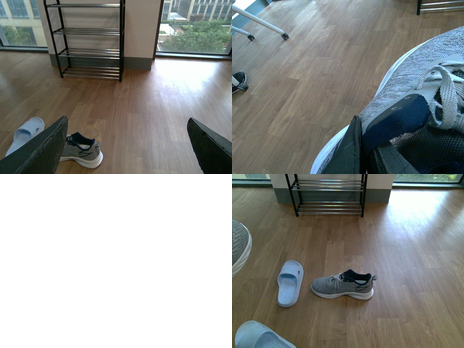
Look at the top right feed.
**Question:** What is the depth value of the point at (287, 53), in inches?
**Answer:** 44.3

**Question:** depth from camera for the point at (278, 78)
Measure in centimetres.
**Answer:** 98.5

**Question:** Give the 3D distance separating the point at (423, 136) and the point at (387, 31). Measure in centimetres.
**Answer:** 89.6

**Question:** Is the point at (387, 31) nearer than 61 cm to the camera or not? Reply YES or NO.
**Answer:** NO

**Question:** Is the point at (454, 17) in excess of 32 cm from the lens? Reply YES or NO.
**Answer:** YES

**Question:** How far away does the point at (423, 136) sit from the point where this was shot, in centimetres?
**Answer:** 9.2

